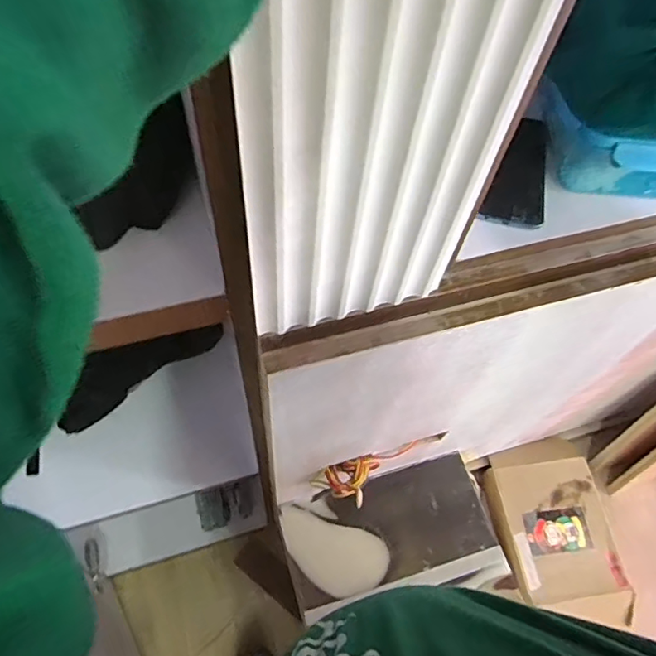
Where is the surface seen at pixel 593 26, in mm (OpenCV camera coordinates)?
(229, -259, 458)

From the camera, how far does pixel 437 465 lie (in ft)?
3.085

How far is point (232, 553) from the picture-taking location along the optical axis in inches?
52.96

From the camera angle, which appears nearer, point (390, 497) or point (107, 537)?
point (390, 497)

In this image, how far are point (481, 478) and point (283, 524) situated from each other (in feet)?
1.436

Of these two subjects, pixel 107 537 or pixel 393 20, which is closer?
pixel 393 20

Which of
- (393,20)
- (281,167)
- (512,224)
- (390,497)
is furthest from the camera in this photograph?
(390,497)

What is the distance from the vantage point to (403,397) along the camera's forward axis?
0.630m

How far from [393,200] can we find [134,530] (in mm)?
1198

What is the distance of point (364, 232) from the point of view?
1.252 ft

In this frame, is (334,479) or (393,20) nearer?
(393,20)

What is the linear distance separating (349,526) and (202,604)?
0.615 meters

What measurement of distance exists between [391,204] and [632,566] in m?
0.985

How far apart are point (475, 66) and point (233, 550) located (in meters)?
1.311

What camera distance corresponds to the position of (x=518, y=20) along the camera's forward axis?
0.269 m

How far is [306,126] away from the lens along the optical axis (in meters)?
0.283

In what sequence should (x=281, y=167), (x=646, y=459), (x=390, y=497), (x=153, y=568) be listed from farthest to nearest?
(x=153, y=568), (x=646, y=459), (x=390, y=497), (x=281, y=167)

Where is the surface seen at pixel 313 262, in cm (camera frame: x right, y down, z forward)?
(-1.1, -4.8, 39.5)

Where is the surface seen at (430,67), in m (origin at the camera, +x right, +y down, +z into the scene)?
(0.053, -0.136, 0.278)

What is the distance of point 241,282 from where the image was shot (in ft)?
1.313

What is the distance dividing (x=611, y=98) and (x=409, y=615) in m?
0.458

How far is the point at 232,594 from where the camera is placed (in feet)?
4.303

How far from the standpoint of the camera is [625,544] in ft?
3.331
